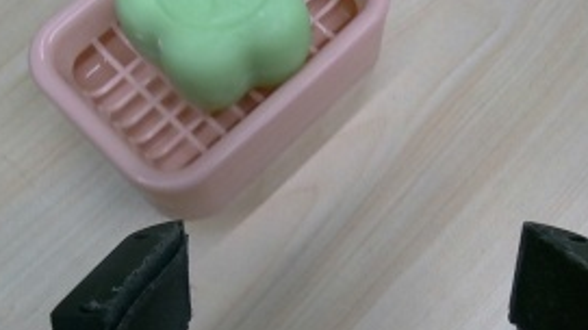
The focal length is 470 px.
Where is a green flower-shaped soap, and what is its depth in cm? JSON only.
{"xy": [218, 22], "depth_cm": 14.8}
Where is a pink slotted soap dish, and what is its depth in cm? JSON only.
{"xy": [165, 157], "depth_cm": 17.9}
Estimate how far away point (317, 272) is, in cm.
18.4
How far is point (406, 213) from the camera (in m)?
0.19
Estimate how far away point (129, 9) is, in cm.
15.1
